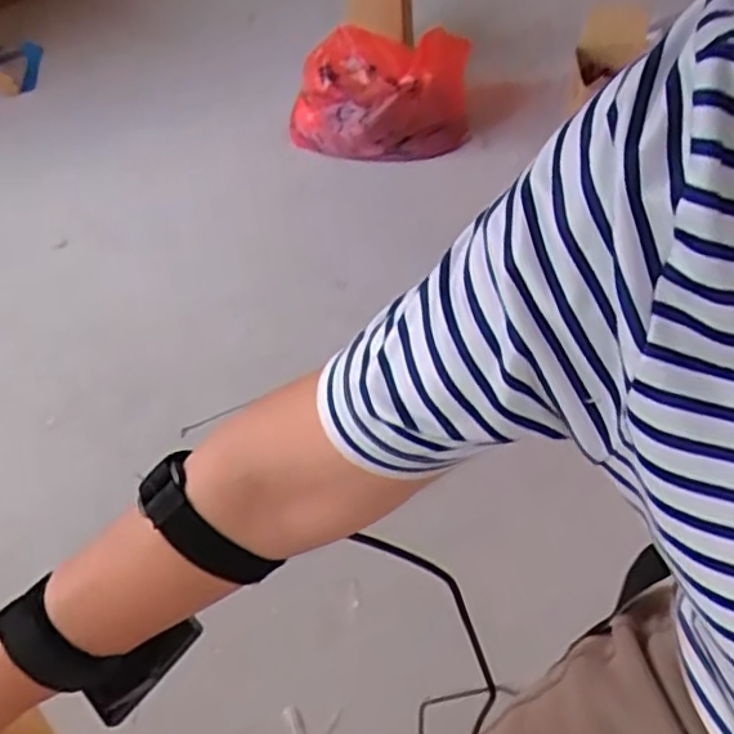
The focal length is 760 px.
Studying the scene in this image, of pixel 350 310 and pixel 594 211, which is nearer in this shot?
pixel 594 211

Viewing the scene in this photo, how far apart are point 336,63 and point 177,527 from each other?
135.6cm

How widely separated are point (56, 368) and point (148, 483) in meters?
1.132

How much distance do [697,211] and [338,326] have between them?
1671 mm

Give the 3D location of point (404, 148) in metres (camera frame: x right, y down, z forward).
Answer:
(0.080, -0.458, 1.602)

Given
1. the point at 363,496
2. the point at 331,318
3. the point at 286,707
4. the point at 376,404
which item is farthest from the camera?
the point at 331,318

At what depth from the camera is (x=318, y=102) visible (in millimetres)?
1619

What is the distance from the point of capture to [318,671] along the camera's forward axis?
96.8cm

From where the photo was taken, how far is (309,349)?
5.998 feet

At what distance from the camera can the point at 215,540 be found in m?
0.356

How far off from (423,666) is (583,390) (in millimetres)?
819

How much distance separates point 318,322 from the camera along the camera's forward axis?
1822 mm

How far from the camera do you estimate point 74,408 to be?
139.2cm

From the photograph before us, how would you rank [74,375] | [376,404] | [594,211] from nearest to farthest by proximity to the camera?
[594,211] → [376,404] → [74,375]

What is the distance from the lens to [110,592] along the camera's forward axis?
1.188ft

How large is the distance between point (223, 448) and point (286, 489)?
3.6 cm

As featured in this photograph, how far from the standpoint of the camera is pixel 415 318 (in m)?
0.288

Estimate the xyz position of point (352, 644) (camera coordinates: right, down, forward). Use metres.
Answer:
(-0.019, 0.358, 0.984)

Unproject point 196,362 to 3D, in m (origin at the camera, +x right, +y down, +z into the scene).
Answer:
(-0.366, -0.010, 1.637)

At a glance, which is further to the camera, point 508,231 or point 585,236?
point 508,231

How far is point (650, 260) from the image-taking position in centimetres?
22.0

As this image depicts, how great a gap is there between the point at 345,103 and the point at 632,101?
4.780ft
